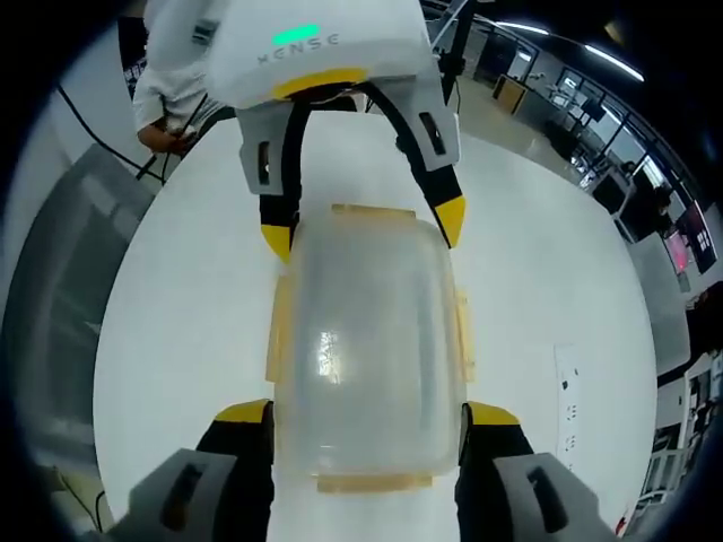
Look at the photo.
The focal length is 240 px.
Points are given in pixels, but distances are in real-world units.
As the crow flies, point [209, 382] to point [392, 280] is 17.9cm.
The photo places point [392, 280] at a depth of 13.9cm.
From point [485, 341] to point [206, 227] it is 33.5cm.
